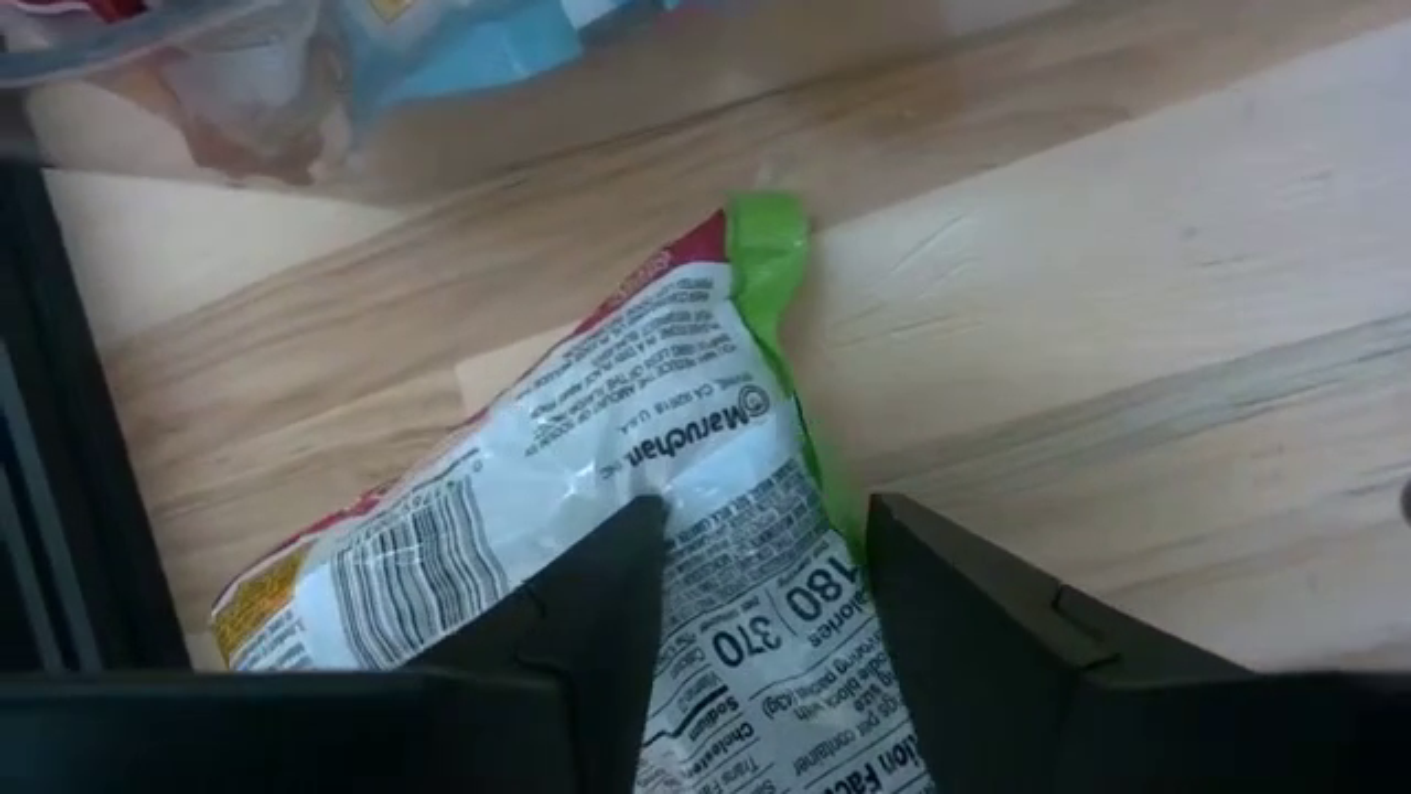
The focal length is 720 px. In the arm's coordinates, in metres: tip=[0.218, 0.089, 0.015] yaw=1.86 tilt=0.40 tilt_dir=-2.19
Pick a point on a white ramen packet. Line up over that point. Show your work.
White ramen packet: at (596, 442)
Spot straight below the gripper: (776, 528)
Gap right in the image ≈ -0.024 m
Gap up in the image ≈ 0.013 m
Image right, in the arm's axes = (cos(yaw), sin(yaw)) = (cos(1.86), sin(1.86)) = (-0.285, 0.958)
Image up, in the arm's axes = (-sin(yaw), cos(yaw)) = (-0.958, -0.285)
Move = gap right · image right + gap up · image up = -0.024 · (-0.285, 0.958) + 0.013 · (-0.958, -0.285) = (-0.006, -0.027) m
New position = tip + move = (0.218, 0.089) + (-0.006, -0.027) = (0.212, 0.062) m
Distance to move = √((-0.006)² + (-0.027)²) = 0.028 m
Already lined up (within 0.02 m)? 0.028 ≥ 0.02, so no
